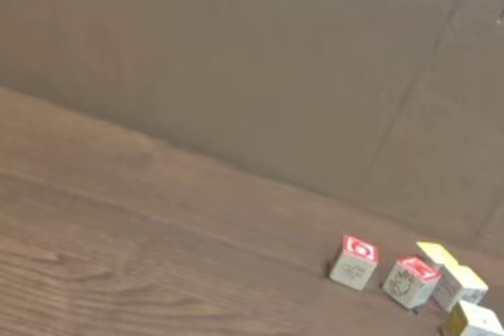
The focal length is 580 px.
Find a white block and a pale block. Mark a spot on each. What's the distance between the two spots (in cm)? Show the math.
White block: pixel (356, 260), depth ≈ 47.2 cm
Pale block: pixel (469, 329), depth ≈ 43.9 cm
Offset across the image ≈ 9.3 cm
Depth offset = 47.2 − 43.9 = 3.3 cm
Straight-line distance = √(offset across the image² + depth offset²) = √(9.3² + 3.3²) = 9.9 cm
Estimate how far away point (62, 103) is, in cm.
62.5
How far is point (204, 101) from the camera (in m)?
0.605
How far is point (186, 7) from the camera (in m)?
0.564
